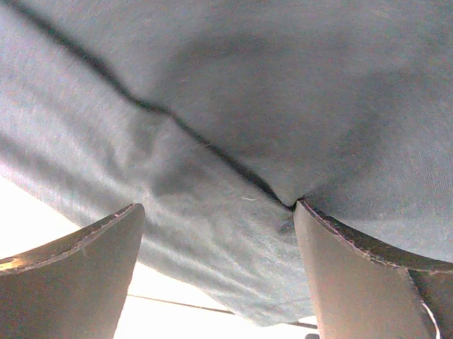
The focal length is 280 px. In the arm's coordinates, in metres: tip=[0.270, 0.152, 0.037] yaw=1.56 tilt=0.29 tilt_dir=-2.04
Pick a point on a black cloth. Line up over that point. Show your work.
Black cloth: at (211, 113)
Where the gripper would land: (220, 200)
Error right in the image ~ -0.004 m
Error up in the image ~ 0.051 m
Image right, in the arm's axes = (cos(yaw), sin(yaw)) = (cos(1.56), sin(1.56)) = (0.011, 1.000)
Image up, in the arm's axes = (-sin(yaw), cos(yaw)) = (-1.000, 0.011)
Move = error right * image right + error up * image up = -0.004 * (0.011, 1.000) + 0.051 * (-1.000, 0.011) = (-0.051, -0.003) m
Target = tip + move = (0.270, 0.152) + (-0.051, -0.003) = (0.219, 0.149) m
Distance to move = sqrt((-0.051)**2 + (-0.003)**2) = 0.051 m
Lined up already (within 0.02 m)? 0.051 >= 0.02, so no
